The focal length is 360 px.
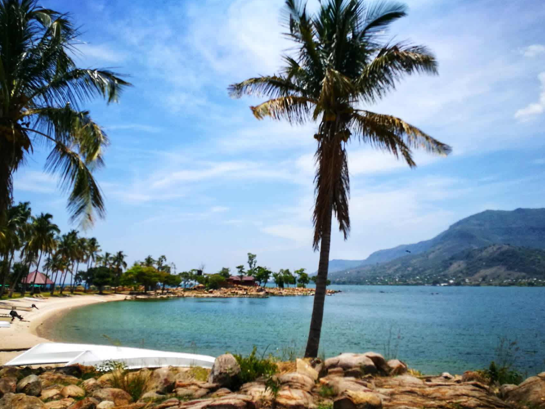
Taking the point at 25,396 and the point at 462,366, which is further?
the point at 462,366

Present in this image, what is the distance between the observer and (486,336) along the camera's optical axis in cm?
2640

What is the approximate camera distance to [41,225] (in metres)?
57.6

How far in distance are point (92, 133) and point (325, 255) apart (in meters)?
7.48

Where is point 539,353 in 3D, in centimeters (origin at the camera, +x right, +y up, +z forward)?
(1363, -763, 1845)

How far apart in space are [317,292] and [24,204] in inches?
2197

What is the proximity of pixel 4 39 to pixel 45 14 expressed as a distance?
1564mm

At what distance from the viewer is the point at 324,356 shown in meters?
9.54

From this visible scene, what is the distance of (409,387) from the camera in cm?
689

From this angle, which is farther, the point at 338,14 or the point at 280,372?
the point at 338,14

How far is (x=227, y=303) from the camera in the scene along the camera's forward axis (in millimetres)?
74423

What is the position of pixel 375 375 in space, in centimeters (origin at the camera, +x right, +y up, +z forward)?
(240, -397, 835)

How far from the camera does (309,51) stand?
1053 cm

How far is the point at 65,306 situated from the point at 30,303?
14.0 ft

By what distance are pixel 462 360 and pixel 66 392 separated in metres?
18.0

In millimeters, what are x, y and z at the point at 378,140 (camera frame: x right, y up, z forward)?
(3120, 1885, 10785)

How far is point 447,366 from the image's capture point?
54.2ft

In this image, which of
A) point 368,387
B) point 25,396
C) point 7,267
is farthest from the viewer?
point 7,267

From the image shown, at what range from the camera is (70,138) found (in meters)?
10.3

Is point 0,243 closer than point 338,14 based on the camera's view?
No

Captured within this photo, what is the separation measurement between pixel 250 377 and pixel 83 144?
7.69 m

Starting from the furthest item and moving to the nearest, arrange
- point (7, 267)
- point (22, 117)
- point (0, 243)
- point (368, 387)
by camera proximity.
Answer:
point (7, 267), point (0, 243), point (22, 117), point (368, 387)

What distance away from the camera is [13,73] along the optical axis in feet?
31.8
